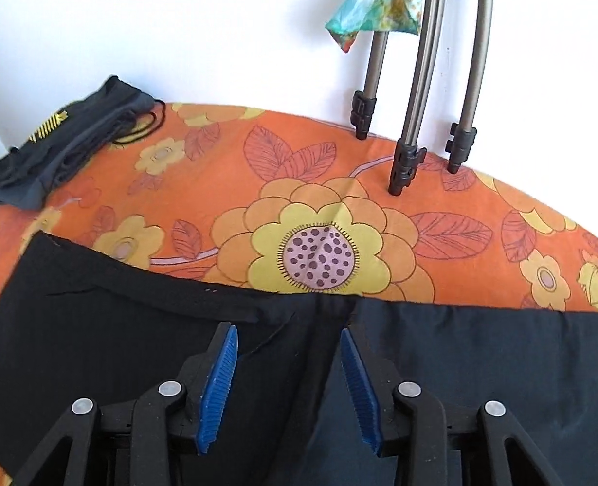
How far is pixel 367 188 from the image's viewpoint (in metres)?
0.262

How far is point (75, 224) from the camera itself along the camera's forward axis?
0.242 m

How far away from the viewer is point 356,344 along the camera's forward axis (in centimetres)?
9.4

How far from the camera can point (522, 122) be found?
22.2 cm

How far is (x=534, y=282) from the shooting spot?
8.01 inches

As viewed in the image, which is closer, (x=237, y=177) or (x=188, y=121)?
(x=237, y=177)

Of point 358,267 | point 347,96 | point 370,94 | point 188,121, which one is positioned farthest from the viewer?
point 188,121

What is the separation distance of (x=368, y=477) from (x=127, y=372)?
154 mm

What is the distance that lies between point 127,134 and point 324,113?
0.264 m

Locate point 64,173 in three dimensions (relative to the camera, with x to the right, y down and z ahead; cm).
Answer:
(-29.0, -9.1, 28.2)

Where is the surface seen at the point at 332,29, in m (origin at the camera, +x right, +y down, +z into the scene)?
(0.028, -0.165, 0.187)

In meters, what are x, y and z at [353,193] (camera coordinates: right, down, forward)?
(0.048, -0.043, 0.258)

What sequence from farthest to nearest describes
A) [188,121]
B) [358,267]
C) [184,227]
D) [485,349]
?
[188,121], [184,227], [358,267], [485,349]

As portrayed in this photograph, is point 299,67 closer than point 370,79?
No

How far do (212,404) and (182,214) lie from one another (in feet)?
0.648

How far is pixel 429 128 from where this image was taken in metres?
0.284

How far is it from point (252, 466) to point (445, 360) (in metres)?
0.127

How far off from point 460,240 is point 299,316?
153 millimetres

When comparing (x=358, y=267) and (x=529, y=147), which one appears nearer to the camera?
(x=358, y=267)

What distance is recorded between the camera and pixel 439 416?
2.39 inches

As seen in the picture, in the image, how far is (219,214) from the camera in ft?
0.795

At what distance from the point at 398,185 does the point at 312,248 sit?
9.3cm

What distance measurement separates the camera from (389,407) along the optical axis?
0.068 m
